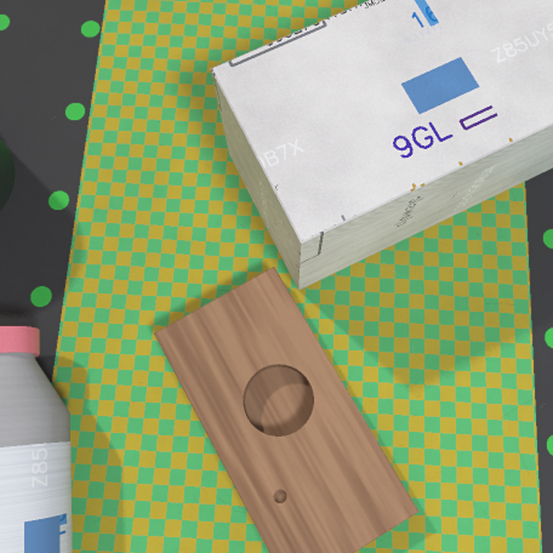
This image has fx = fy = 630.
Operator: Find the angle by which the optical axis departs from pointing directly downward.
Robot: 14 deg
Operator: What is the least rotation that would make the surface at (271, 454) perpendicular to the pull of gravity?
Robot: 0 deg
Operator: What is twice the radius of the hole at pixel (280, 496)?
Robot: 0.7 centimeters
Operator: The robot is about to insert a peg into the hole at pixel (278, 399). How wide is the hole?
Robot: 3.7 centimeters
